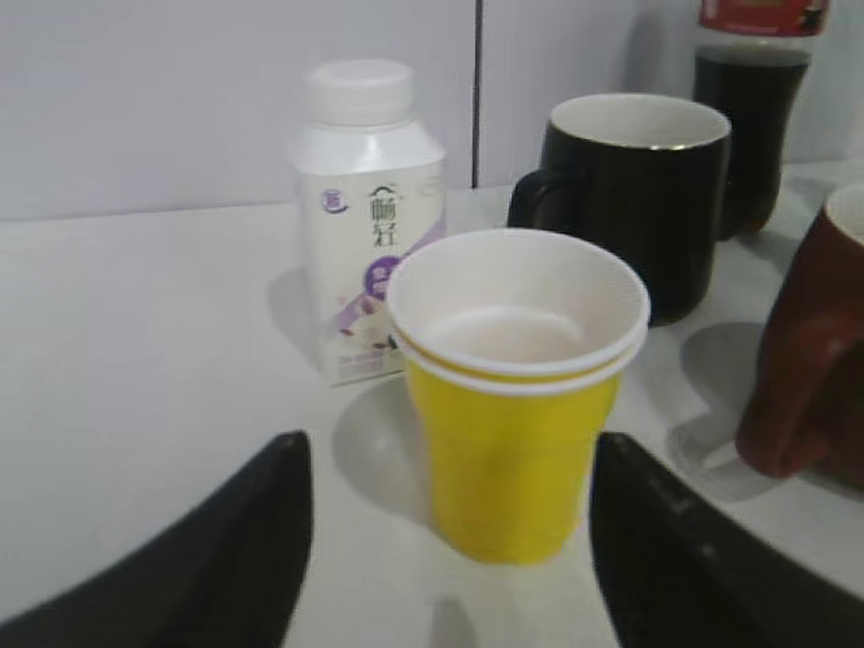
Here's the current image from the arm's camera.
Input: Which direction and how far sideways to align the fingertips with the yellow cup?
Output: 1.7 cm to the right
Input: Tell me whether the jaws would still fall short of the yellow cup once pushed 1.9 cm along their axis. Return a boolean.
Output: True
